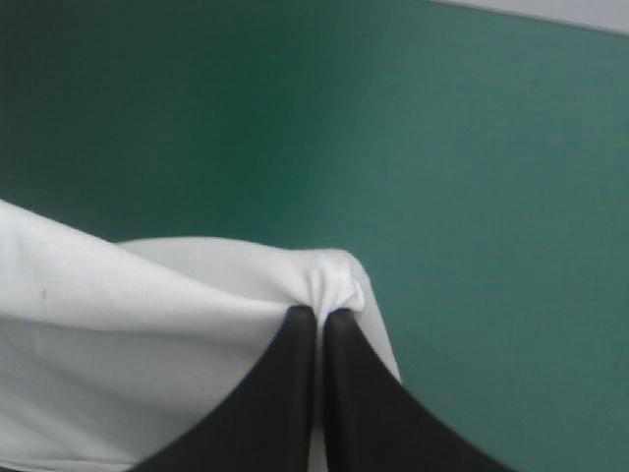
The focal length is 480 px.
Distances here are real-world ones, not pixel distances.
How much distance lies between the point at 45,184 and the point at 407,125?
38.1 cm

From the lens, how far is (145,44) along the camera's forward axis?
578 mm

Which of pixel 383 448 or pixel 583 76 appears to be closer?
pixel 383 448

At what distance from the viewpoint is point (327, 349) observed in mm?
99

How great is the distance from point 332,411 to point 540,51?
0.53 m

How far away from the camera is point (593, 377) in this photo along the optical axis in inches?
15.30

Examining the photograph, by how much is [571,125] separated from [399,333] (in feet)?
0.87

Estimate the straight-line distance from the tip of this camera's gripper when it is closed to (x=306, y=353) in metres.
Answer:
0.03

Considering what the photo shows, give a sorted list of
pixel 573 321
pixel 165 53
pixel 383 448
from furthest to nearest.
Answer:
pixel 165 53 → pixel 573 321 → pixel 383 448

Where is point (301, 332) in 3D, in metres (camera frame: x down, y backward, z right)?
(0.025, -0.101, -0.003)

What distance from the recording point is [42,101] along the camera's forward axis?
0.56m

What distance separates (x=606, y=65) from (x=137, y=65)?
1.662 ft

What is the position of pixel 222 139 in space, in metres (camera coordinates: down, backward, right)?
(-0.078, -0.512, -0.096)

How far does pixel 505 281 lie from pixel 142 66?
0.45 m

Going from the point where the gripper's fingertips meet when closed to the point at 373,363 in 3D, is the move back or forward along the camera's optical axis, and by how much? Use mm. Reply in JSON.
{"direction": "back", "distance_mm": 32}

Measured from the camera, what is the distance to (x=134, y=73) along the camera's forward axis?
0.56 m

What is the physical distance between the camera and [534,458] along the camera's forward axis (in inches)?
14.58

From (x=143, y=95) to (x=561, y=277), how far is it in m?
0.46

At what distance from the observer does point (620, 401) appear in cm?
37.7

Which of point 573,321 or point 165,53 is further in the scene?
point 165,53

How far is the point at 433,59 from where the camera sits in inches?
20.58

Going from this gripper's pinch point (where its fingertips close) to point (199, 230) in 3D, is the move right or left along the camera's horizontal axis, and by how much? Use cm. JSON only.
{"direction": "left", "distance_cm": 11.3}

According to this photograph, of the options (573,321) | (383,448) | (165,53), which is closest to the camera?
(383,448)

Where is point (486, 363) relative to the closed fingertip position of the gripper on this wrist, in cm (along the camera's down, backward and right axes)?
(9.2, -28.0, 14.1)

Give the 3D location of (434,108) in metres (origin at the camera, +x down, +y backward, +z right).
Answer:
(-0.107, -0.498, 0.124)

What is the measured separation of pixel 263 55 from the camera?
0.55 m
